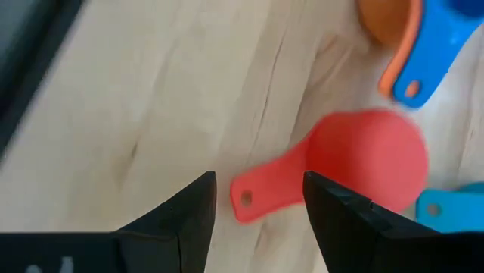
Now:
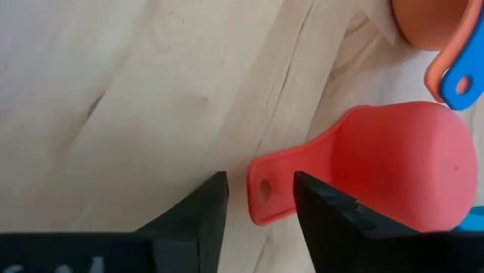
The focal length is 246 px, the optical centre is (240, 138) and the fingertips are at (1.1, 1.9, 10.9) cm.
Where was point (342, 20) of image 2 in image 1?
[312, 45]
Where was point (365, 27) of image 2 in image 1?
[336, 44]
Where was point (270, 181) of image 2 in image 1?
[252, 190]
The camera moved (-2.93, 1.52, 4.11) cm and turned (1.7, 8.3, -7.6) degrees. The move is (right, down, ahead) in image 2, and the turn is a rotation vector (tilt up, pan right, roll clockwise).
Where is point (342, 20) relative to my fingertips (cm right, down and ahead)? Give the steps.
Match in image 1: (312, 45)
Lens distortion: small
With the camera's turn undone = (312, 45) rotated by (-1.7, -8.3, 7.6) degrees = (285, 64)
Parallax in x = 285 - 342 = -57 px
Pixels from centre = 285 - 240 = 45 px
Depth = (focal length * move right - pixels from centre * move ahead) / parallax = (246 * (-2.93) - 45 * 4.11) / (-57) = (-720.78 - 184.95) / (-57) = -905.73 / (-57) = 15.9 cm
Right of the camera = (x - centre x) * depth / focal length = (342 - 240) * 15.9 / 246 = 6.6 cm
Down from the camera = (y - centre y) * depth / focal length = (20 - 138) * 15.9 / 246 = -7.6 cm
Offset = (right, down, depth) - fingertips = (6.6, -7.6, 15.9) - (1.1, 1.9, 10.9) = (5.5, -9.5, 5.0) cm
Between the fingers? no
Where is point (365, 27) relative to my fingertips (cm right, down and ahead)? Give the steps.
Match in image 1: (336, 44)
Lens distortion: small
With the camera's turn undone = (336, 44) rotated by (-1.7, -8.3, 7.6) degrees = (307, 67)
Parallax in x = 307 - 365 = -58 px
Pixels from centre = 307 - 240 = 67 px
Depth = (focal length * move right - pixels from centre * move ahead) / parallax = (246 * (-2.93) - 67 * 4.11) / (-58) = (-720.78 - 275.37) / (-58) = -996.15 / (-58) = 17.2 cm
Right of the camera: about 8.9 cm
Down from the camera: about -7.8 cm
Offset = (right, down, depth) - fingertips = (8.9, -7.8, 17.2) - (1.1, 1.9, 10.9) = (7.8, -9.7, 6.3) cm
Between the fingers? no
